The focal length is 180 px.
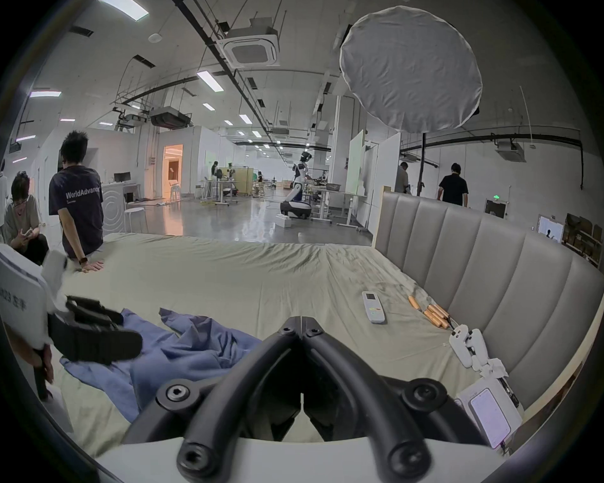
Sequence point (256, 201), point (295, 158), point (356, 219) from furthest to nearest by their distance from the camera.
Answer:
point (295, 158) > point (256, 201) > point (356, 219)

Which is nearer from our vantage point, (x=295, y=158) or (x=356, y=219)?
(x=356, y=219)

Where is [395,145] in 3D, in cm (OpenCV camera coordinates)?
(139.4, -143.4, 221.7)

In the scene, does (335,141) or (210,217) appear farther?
(335,141)

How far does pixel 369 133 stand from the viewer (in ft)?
17.55

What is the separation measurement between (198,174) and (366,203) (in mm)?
6110

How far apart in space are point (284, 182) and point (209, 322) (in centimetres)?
665.4

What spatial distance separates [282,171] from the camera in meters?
6.56

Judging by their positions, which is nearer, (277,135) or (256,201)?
(256,201)

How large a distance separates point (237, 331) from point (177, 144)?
8092 mm

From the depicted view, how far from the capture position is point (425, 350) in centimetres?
33.1

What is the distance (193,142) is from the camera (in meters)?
5.47

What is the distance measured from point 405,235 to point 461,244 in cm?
31.3

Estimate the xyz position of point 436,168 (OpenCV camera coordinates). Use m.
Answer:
(6.434, -3.524, 6.576)

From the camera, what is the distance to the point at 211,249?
2.685 feet

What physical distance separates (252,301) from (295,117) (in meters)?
7.88

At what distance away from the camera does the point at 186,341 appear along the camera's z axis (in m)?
0.30

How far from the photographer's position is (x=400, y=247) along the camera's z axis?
2.532 feet

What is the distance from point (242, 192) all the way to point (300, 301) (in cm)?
673.4

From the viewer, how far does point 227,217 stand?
3.82m

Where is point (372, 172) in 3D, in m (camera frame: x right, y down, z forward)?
(1.424, -1.405, 3.316)

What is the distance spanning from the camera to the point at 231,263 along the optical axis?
27.91 inches

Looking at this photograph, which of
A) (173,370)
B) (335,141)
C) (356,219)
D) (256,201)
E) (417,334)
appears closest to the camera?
(173,370)
